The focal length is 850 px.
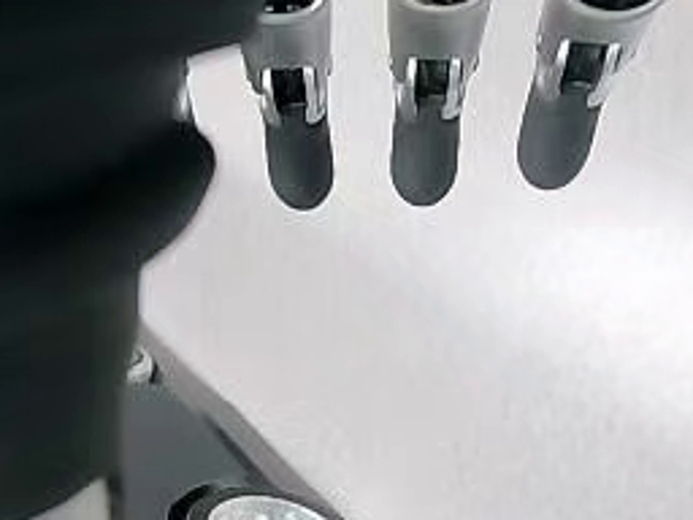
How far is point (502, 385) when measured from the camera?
2.710 feet

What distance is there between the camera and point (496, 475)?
0.81 meters

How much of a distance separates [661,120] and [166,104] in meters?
0.73

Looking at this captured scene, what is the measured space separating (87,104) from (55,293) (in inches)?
0.51

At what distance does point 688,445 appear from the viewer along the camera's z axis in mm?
671

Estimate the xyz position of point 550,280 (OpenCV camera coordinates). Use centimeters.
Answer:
(18.7, 2.1, 80.2)

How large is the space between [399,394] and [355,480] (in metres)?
0.12

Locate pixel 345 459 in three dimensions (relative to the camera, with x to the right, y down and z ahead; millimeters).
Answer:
(-1, 235, 988)

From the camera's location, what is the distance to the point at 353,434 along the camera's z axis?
0.98m

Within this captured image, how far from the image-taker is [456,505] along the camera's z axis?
2.770 ft

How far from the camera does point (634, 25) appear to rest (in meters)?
0.15

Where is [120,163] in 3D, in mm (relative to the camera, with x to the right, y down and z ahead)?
(-16, -7, 63)

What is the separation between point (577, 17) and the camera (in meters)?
0.15

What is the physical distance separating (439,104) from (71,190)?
0.14 metres

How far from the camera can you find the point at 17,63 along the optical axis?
5.5 cm

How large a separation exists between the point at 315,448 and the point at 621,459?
0.42m

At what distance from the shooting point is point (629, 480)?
2.316 ft
